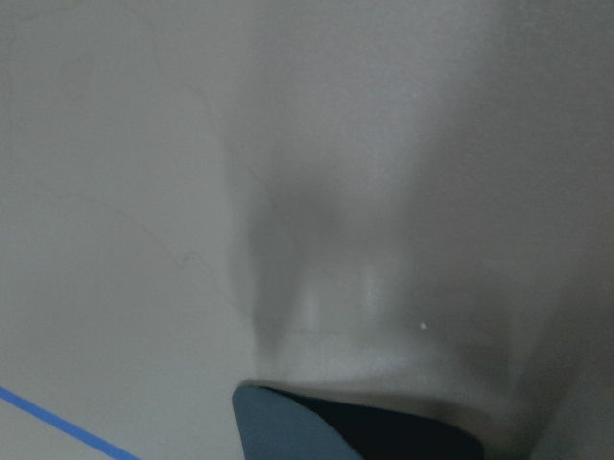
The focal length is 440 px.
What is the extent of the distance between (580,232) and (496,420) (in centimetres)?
6.5

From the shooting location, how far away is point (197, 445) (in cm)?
20.8

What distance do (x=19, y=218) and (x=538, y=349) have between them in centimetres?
22.4

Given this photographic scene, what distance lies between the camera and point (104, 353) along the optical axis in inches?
8.49

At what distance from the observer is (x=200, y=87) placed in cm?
14.5

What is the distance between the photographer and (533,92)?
10.6 cm

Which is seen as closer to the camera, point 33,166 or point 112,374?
point 33,166

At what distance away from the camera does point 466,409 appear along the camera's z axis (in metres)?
0.140

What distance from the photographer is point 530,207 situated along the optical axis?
11.4 cm

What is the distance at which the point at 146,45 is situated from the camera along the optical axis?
0.149 meters

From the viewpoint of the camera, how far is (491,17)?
0.342 ft

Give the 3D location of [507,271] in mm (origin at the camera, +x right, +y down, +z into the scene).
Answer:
(55, 12, 122)

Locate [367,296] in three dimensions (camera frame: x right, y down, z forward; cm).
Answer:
(2.0, 2.2, 14.3)

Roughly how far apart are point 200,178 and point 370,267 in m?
0.067

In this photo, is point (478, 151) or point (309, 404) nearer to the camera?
point (478, 151)

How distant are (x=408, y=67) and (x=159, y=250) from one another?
11.7 centimetres

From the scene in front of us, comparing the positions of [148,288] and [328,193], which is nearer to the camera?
[328,193]

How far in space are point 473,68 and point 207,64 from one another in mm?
80

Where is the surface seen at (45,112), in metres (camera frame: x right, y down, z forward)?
(-0.107, -0.047, 0.180)

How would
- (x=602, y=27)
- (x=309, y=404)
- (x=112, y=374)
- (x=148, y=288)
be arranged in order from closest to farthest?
(x=602, y=27) < (x=309, y=404) < (x=148, y=288) < (x=112, y=374)

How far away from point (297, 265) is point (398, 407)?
6.0 cm

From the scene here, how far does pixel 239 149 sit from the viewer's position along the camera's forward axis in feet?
0.479

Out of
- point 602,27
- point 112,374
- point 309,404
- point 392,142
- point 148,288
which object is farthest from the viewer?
point 112,374
